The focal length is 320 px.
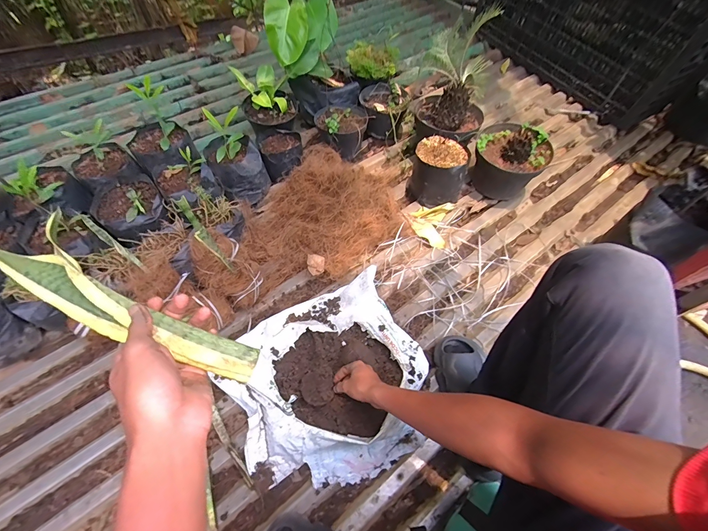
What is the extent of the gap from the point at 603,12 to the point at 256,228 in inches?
58.21

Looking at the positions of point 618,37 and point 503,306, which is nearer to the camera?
point 503,306

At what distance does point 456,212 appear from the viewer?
98.8 centimetres

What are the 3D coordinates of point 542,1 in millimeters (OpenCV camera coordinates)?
(748, -1048, 1276)

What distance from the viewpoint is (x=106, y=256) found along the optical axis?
75.0 cm

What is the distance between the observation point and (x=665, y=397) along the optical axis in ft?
1.089

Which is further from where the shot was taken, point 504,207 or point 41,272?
point 504,207

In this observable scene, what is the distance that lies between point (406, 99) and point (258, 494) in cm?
114.5

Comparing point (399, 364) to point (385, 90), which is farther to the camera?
point (385, 90)

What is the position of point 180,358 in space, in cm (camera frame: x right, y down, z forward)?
(-16.0, 8.6, 29.6)

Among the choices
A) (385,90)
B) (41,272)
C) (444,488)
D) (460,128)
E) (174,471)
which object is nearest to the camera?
(174,471)

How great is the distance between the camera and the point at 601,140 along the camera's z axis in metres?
1.196

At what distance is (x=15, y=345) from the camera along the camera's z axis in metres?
0.689

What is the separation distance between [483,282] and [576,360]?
52.1cm

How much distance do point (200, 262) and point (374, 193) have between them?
0.485m

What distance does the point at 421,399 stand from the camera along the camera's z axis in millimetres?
472

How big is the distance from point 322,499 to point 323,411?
156mm

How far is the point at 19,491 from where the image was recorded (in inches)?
23.92

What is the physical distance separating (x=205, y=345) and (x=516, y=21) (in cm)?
184.6

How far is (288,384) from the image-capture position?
673mm

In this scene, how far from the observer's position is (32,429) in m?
0.667

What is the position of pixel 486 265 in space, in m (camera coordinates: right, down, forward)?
(0.365, 0.001, 0.884)

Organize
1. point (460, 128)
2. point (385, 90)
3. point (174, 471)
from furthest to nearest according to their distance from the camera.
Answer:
point (385, 90) > point (460, 128) > point (174, 471)
